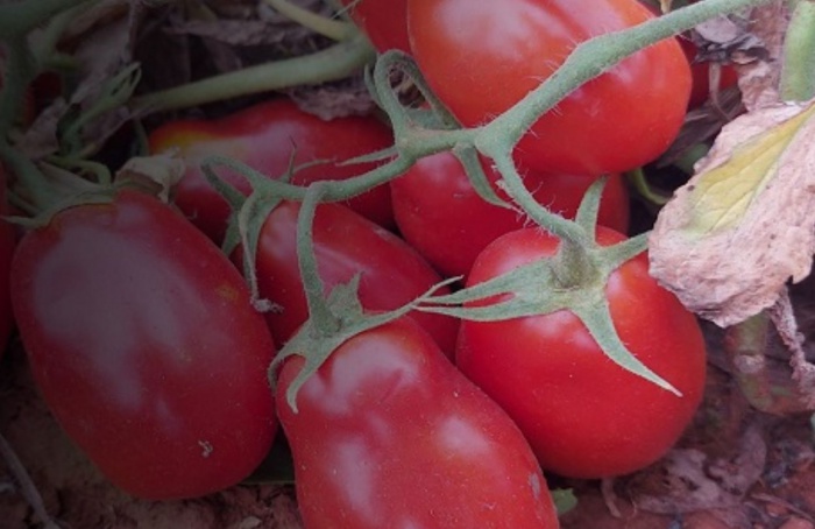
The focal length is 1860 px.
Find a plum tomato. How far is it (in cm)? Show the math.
Location: (144, 346)
Edge pixels: (65, 209), (228, 486)
Apparent size = √((228 − 65)² + (486 − 209)²) = 321 px
Real size ≈ 6.6 cm
Depth = focal length × real size ÷ apparent size = 1860 × 6.6 ÷ 321 = 38.2 cm
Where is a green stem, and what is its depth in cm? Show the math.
Location: (264, 77)
Edge pixels: (134, 107), (374, 51)
Apparent size = √((374 − 134)² + (107 − 51)²) = 246 px
Real size ≈ 5.8 cm
Depth = focal length × real size ÷ apparent size = 1860 × 5.8 ÷ 246 = 43.9 cm
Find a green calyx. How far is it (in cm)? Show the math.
Location: (559, 290)
Edge pixels: (419, 304), (603, 290)
Apparent size = √((603 − 419)² + (304 − 290)²) = 185 px
Real size ≈ 3.6 cm
Depth = focal length × real size ÷ apparent size = 1860 × 3.6 ÷ 185 = 36.2 cm
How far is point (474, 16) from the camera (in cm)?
36.7
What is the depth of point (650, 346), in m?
0.36
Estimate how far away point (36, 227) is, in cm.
38.7
